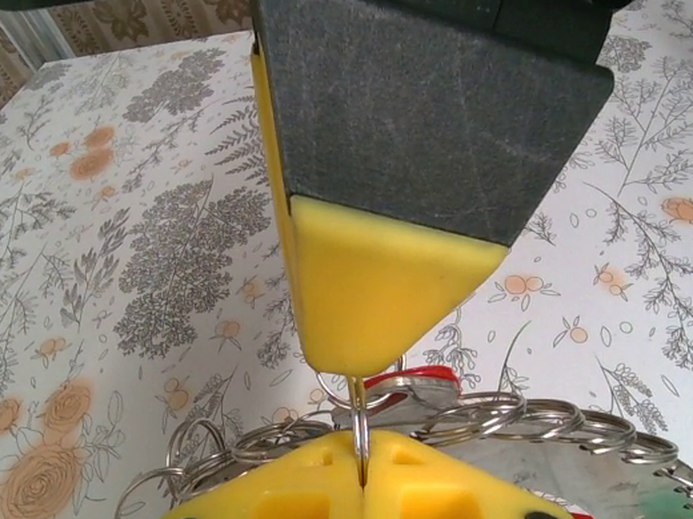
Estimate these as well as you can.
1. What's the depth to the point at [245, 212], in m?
approximately 0.367 m
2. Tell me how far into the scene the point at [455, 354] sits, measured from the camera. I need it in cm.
approximately 26.0 cm
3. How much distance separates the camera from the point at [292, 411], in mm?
approximately 258 mm
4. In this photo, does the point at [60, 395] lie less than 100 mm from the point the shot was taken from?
no
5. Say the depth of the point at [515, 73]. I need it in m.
approximately 0.079 m
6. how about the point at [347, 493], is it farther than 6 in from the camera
no
